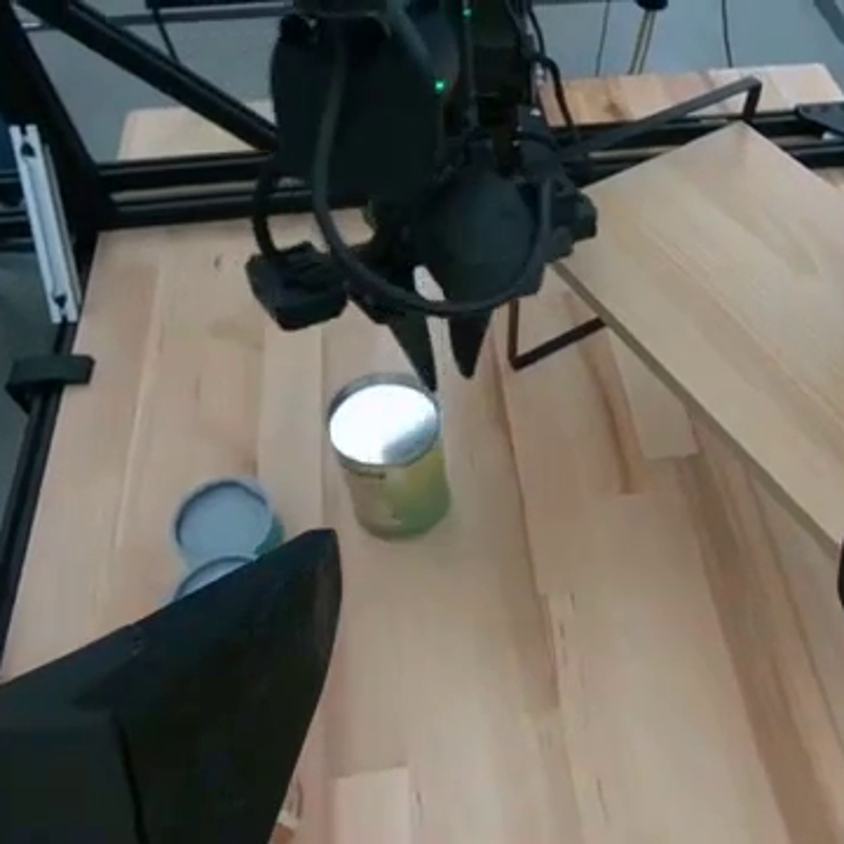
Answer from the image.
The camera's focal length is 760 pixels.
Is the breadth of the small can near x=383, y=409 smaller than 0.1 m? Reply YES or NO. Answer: YES.
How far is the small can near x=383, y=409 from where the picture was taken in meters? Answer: Roughly 0.456 m.
